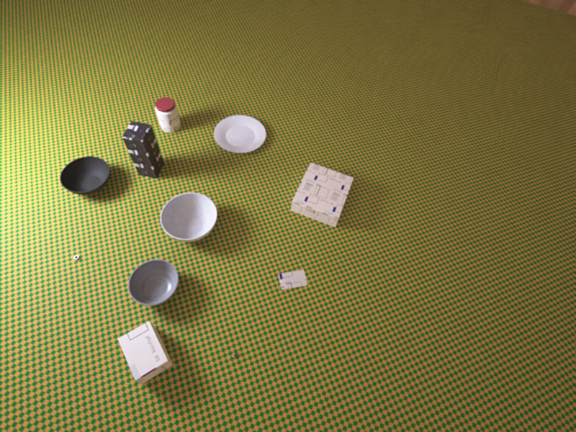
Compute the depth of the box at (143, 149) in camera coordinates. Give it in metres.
About 1.15 meters.
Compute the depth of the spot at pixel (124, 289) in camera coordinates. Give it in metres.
About 1.06 meters.
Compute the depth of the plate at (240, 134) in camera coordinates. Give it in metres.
About 1.43 meters.
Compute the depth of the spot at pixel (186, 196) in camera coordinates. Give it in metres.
About 1.19 meters.
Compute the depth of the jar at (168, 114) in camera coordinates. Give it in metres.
About 1.33 meters.
